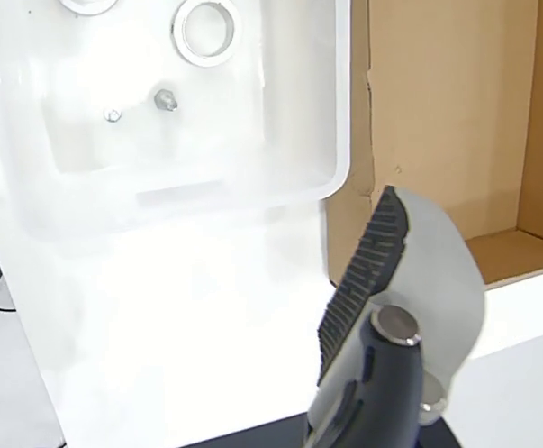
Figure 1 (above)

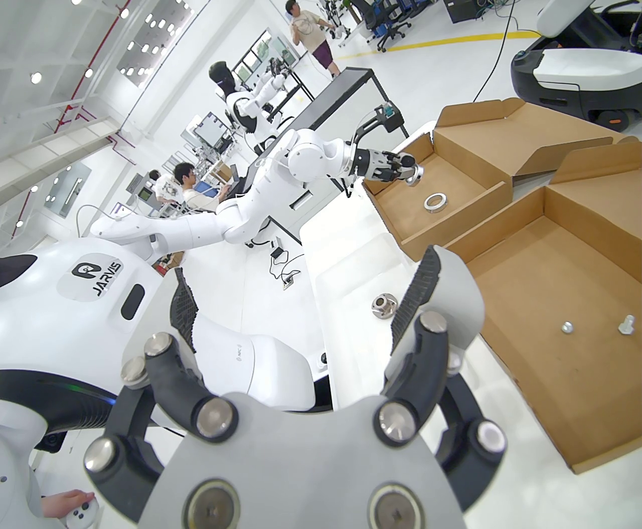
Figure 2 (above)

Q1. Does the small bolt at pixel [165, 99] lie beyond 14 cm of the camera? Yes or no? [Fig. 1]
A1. yes

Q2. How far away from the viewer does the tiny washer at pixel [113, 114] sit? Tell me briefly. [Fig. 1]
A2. Close to 29.9 cm.

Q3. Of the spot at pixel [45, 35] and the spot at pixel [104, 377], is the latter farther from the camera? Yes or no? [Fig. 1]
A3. yes

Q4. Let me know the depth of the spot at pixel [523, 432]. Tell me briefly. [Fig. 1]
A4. Approximately 203.2 cm.

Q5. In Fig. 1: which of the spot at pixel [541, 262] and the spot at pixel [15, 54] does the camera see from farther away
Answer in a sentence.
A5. The spot at pixel [541, 262] is farther.

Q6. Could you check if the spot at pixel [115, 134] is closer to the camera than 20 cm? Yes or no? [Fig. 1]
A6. no

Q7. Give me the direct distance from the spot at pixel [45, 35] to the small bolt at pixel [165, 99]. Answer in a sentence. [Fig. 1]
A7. My estimate is 9.3 cm.

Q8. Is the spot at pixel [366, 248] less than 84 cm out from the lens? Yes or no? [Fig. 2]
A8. yes

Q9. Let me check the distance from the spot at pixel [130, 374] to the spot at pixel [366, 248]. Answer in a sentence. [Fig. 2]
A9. It comes to 47.9 cm.

